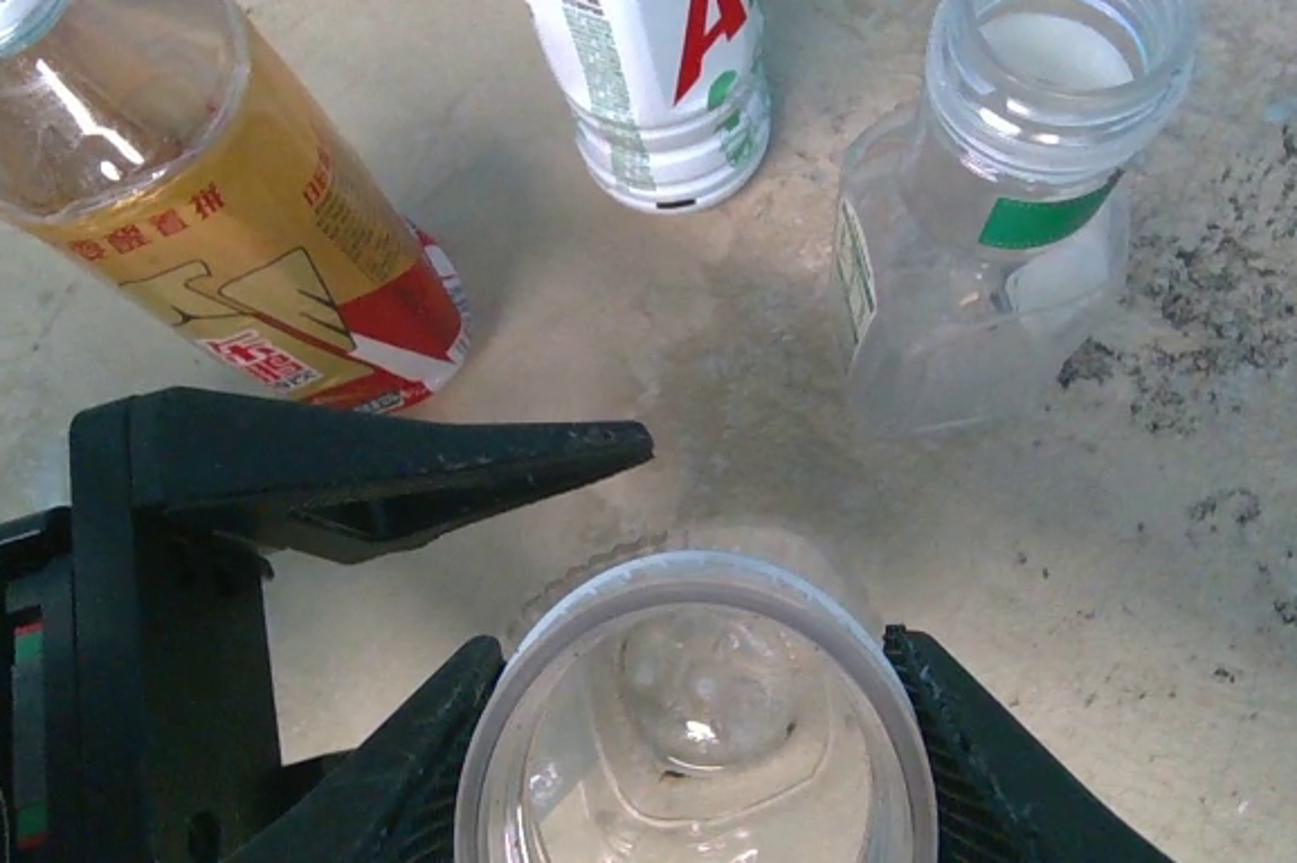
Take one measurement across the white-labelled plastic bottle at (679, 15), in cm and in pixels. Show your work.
True size ~ 5.8 cm
Edges: (537, 36), (757, 4)
Apparent size = sqrt((757 - 537)**2 + (36 - 4)**2) = 222 px
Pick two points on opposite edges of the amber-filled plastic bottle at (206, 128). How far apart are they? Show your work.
True size ~ 6.1 cm
Edges: (107, 279), (264, 41)
Apparent size = sqrt((264 - 107)**2 + (279 - 41)**2) = 285 px
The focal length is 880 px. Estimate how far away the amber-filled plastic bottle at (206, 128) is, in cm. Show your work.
Depth = focal length * true size / apparent size = 880 * 6.1 / 285 = 18.8 cm
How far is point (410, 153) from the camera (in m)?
0.329
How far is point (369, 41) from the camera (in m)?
0.347
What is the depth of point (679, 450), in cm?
28.4
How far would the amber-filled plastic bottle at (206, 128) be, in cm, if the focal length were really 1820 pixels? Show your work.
Depth = focal length * true size / apparent size = 1820 * 6.1 / 285 = 39.0 cm
